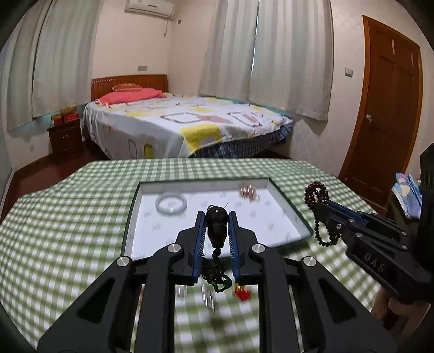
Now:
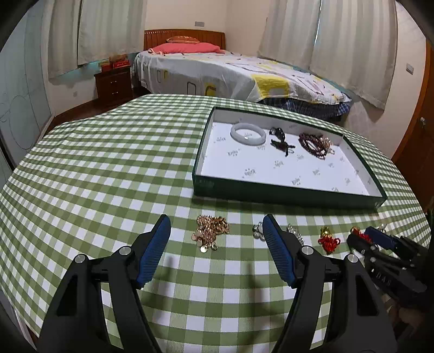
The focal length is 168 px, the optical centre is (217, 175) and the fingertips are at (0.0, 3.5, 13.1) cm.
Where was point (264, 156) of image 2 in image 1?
[183, 225]
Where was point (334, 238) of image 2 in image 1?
[246, 291]
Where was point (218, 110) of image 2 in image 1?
[144, 185]
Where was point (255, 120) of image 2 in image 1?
[177, 188]
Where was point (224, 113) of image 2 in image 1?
[149, 186]
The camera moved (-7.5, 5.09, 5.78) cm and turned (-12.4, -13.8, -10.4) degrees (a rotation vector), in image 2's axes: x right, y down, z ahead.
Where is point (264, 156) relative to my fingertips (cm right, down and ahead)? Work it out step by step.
Same point in image 1: (183, 225)
Lens distortion: too large to triangulate
Depth ≈ 26.8 cm
Right of the camera ≈ 7.8 cm
Down from the camera ≈ -3.0 cm
Offset = (right, down, depth) − fingertips = (7.8, -3.0, 26.8) − (0.0, 3.5, 13.1) = (7.8, -6.5, 13.7) cm
Would closing now pinch that exact spot? no
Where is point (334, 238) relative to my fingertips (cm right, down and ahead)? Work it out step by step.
Same point in image 1: (246, 291)
Lens distortion: too large to triangulate
Depth ≈ 15.2 cm
Right of the camera ≈ 13.9 cm
Down from the camera ≈ 7.5 cm
Offset = (right, down, depth) − fingertips = (13.9, 7.5, 15.2) − (0.0, 3.5, 13.1) = (13.9, 4.0, 2.1) cm
Would closing now pinch that exact spot? no
